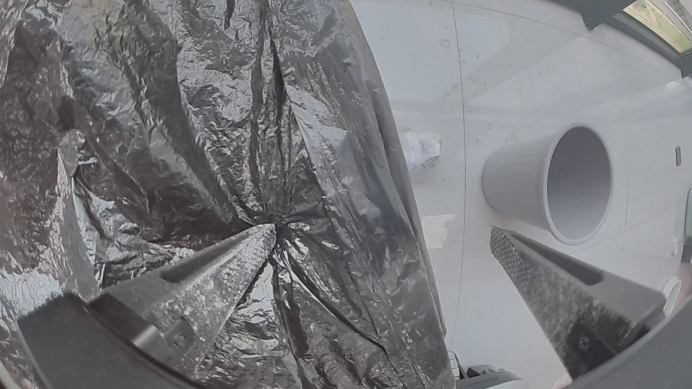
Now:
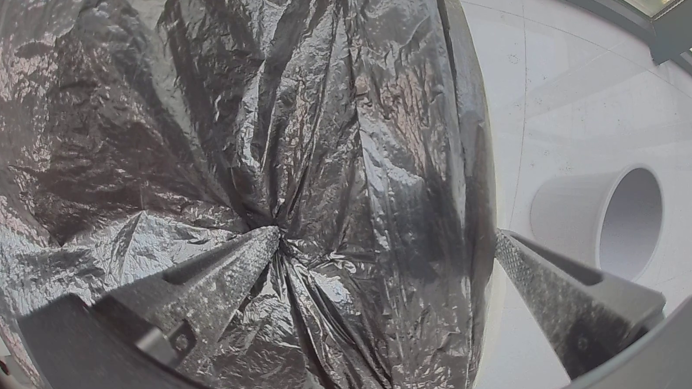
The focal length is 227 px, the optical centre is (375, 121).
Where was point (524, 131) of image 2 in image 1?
[464, 109]
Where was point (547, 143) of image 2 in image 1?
[488, 118]
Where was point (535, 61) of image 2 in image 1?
[467, 42]
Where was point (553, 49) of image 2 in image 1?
[484, 29]
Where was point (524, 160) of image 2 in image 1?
[467, 136]
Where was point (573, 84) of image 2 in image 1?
[507, 59]
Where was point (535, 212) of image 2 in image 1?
[486, 183]
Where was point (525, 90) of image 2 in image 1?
[460, 71]
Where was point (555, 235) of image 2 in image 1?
[510, 201]
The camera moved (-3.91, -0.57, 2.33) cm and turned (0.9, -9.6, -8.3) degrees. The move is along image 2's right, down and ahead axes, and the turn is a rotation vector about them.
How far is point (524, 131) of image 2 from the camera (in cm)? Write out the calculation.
Match in image 1: (464, 109)
Lens distortion: too large to triangulate
Depth ≈ 46.1 cm
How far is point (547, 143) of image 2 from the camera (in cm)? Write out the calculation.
Match in image 1: (488, 118)
Lens distortion: too large to triangulate
Depth ≈ 44.9 cm
